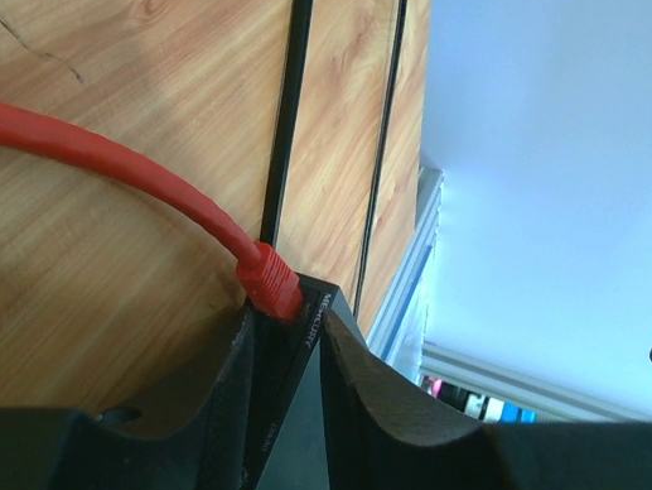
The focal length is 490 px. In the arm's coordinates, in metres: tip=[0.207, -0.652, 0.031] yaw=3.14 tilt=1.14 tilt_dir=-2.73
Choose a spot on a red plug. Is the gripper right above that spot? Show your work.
Red plug: pixel (270, 280)
Spot straight below the gripper: (284, 316)
Offset right in the picture ≈ -0.009 m
Offset up in the picture ≈ 0.017 m
Picture right, in the arm's axes = (cos(yaw), sin(yaw)) = (cos(3.14), sin(3.14)) = (-1.000, 0.002)
Picture up, in the arm's axes = (-sin(yaw), cos(yaw)) = (-0.002, -1.000)
Move = offset right × picture right + offset up × picture up = -0.009 × (-1.000, 0.002) + 0.017 × (-0.002, -1.000) = (0.009, -0.017) m
New position = tip + move = (0.207, -0.652) + (0.009, -0.017) = (0.216, -0.669) m
Distance to move = √(0.009² + (-0.017)²) = 0.019 m
Lined up (within 0.02 m)? 0.019 < 0.02, so yes
